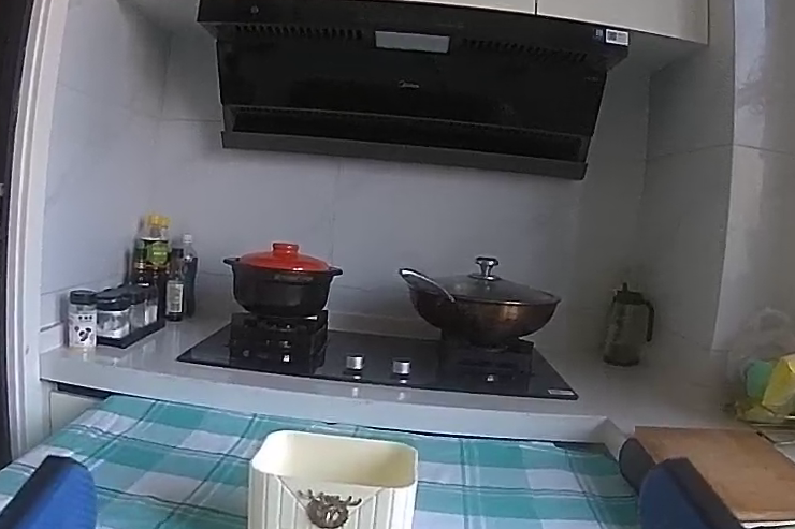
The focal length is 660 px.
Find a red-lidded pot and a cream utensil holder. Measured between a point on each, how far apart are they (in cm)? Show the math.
Red-lidded pot: pixel (278, 280), depth ≈ 131.1 cm
Cream utensil holder: pixel (326, 498), depth ≈ 58.4 cm
Gap in the image plane ≈ 22.9 cm
Depth gap = 131.1 − 58.4 = 72.7 cm
Total distance = √(gap in the image plane² + depth gap²) = √(22.9² + 72.7²) = 76.2 cm
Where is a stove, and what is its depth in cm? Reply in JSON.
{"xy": [308, 348], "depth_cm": 132.7}
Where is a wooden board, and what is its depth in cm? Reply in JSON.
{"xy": [743, 469], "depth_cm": 74.7}
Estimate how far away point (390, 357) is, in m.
1.360
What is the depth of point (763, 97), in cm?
107.0
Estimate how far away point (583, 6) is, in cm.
119.2
